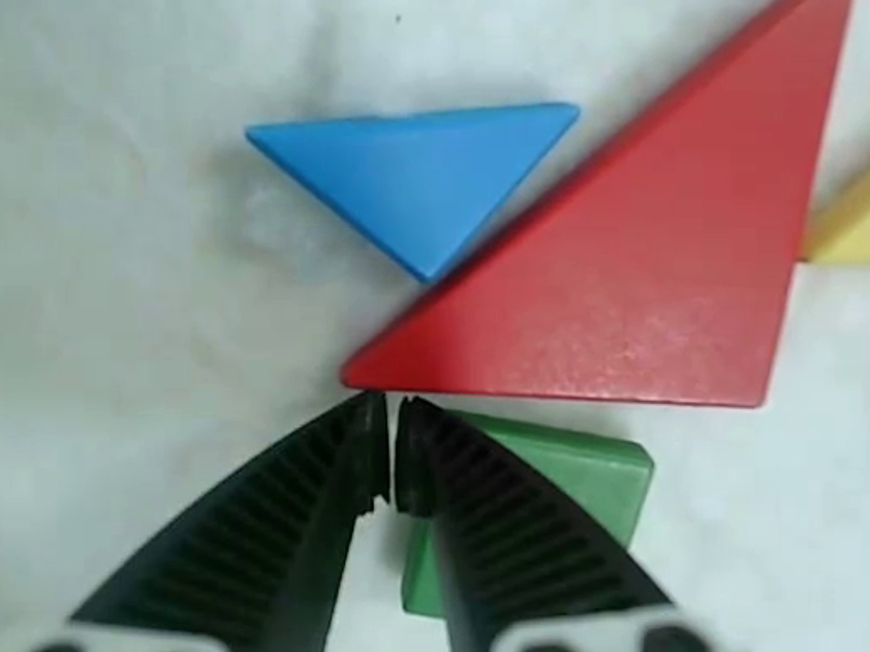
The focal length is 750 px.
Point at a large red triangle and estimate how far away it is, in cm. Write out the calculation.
Pixel: (657, 275)
Opposite edges: (590, 156), (770, 370)
Span in the image = √((770 - 590)² + (370 - 156)²) = 280 px
Actual span ≈ 4.6 cm
Depth = focal length × actual span / span in the image = 750 × 4.6 / 280 = 12.3 cm
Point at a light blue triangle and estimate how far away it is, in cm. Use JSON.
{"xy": [406, 175], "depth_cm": 10.9}
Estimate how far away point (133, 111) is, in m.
0.112
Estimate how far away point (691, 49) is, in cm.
11.7
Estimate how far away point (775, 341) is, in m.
0.123
